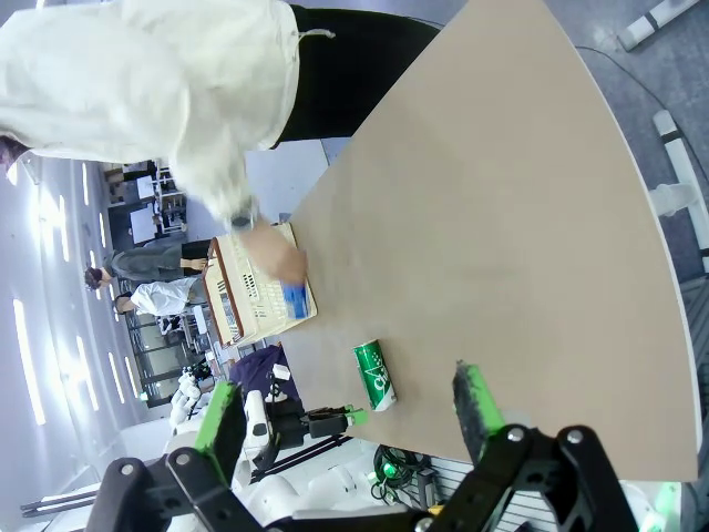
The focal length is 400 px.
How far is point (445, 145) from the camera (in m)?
0.510
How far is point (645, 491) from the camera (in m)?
0.421
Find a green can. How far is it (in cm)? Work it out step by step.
Location: (370, 360)
Edge pixels: (362, 380), (388, 372)
Span in pixels = √((388 - 362)² + (380 - 372)²) = 27 px
Actual span ≈ 5.4 cm
Depth = focal length · actual span / span in pixels = 400 · 5.4 / 27 = 80.0 cm
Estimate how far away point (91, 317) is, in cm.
518.5
